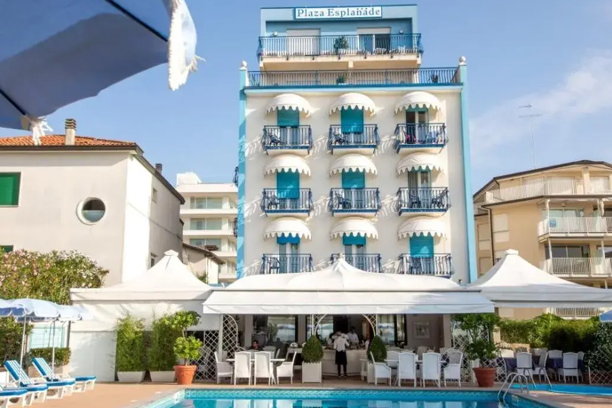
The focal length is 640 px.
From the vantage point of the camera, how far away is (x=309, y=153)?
94.0 feet

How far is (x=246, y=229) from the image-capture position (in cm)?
2788

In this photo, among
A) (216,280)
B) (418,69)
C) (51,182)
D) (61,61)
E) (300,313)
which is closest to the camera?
(61,61)

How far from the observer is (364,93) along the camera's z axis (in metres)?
29.3

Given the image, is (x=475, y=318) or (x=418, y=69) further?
(x=418, y=69)

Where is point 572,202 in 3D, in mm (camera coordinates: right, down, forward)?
(16283, -101, 39405)

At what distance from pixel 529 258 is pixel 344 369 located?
21575mm

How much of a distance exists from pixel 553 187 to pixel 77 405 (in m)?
33.6

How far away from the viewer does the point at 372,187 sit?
93.6 ft

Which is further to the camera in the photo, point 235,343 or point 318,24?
point 318,24

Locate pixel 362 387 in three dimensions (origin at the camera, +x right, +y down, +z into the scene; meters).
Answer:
(1.59, 5.21, 18.05)

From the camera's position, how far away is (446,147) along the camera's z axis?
28.7 m

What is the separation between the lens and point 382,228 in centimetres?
2807

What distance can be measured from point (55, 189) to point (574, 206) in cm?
3017

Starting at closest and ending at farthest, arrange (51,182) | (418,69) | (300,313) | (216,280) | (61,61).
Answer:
(61,61) → (300,313) → (51,182) → (418,69) → (216,280)

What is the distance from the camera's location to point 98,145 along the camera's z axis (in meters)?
25.0

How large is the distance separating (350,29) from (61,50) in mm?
30746

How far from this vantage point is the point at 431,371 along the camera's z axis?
18543 millimetres

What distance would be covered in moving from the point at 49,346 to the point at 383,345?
10706mm

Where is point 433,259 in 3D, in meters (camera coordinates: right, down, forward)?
(5.44, 2.37, 27.34)

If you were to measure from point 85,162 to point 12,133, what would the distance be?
73.3ft

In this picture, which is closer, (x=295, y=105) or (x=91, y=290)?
(x=91, y=290)

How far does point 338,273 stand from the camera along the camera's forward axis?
2045 cm
